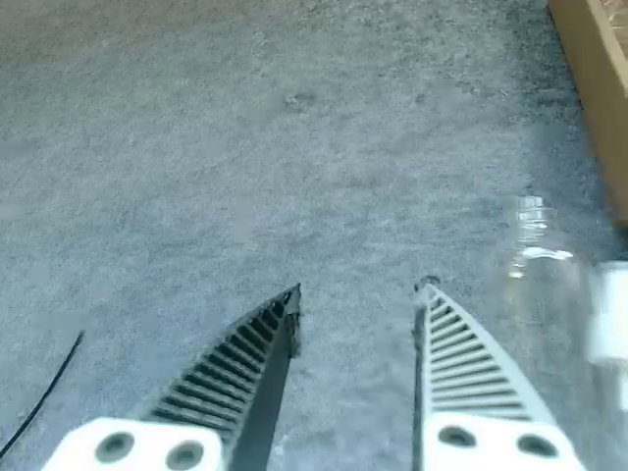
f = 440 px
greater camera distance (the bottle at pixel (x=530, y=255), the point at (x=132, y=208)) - The point at (x=132, y=208).
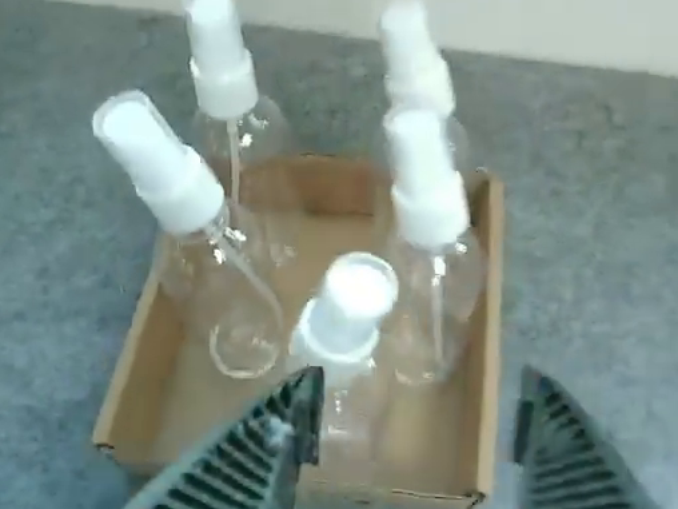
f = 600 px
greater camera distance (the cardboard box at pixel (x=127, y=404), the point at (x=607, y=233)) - The point at (x=607, y=233).
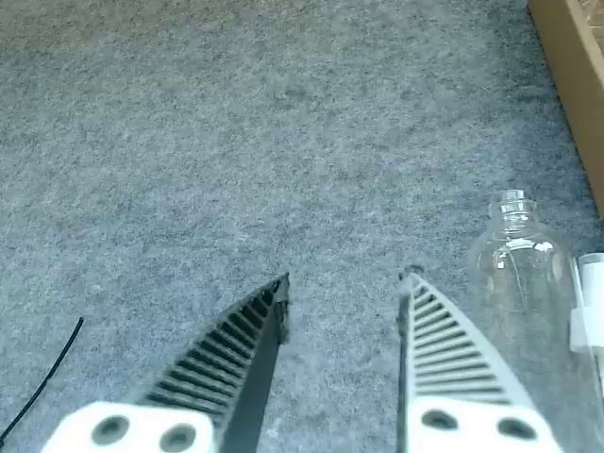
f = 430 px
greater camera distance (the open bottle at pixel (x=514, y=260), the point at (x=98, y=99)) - The point at (x=98, y=99).
